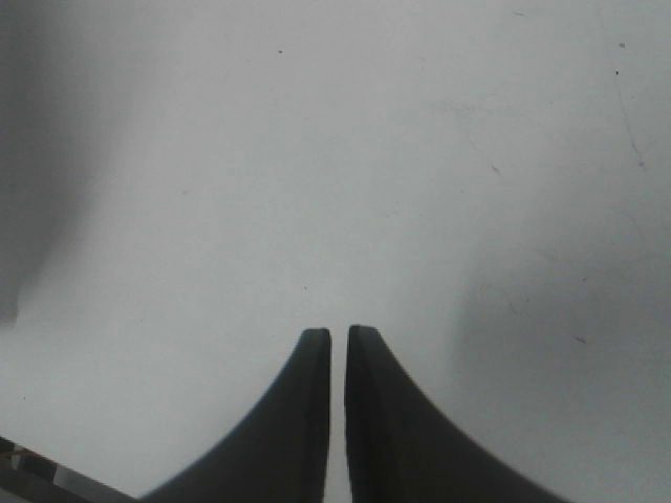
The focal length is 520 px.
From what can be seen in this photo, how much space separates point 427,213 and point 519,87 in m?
0.07

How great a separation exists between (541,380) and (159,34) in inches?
10.28

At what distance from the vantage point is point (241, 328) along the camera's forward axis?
259mm

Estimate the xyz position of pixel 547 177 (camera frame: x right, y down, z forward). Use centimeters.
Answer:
(9.5, -2.4, 23.5)

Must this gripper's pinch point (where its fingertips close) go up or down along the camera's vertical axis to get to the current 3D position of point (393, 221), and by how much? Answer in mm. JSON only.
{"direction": "up", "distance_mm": 36}

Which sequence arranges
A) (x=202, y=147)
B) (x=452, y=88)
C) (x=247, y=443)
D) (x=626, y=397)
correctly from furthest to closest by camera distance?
(x=202, y=147), (x=452, y=88), (x=626, y=397), (x=247, y=443)

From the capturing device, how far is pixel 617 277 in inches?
8.84

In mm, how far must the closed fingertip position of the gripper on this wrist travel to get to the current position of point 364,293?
128

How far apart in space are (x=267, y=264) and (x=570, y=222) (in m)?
0.14

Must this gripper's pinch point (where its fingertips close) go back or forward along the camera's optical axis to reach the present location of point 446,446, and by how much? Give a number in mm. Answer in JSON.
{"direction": "back", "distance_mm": 49}

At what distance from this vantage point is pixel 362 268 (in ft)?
0.82

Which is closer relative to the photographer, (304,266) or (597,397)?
(597,397)

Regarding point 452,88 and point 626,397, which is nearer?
point 626,397

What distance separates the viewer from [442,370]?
23.6cm

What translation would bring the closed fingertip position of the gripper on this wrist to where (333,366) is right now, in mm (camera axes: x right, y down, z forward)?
(-1, 32, 126)

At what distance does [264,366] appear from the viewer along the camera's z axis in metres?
0.25

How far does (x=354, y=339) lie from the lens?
0.11 m

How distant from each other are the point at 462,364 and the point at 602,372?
2.22 inches

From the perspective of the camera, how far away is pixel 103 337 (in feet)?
0.91

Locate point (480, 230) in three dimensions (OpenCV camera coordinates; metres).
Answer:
(0.066, -0.001, 0.239)

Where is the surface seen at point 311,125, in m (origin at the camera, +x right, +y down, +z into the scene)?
(-0.012, -0.054, 0.264)

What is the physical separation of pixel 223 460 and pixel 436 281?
0.602 feet

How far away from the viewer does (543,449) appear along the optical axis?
0.22 metres

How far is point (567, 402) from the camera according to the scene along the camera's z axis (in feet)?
0.73

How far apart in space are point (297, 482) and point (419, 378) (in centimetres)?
18.4

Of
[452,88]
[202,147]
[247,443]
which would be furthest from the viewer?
[202,147]

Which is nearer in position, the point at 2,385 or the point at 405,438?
the point at 405,438
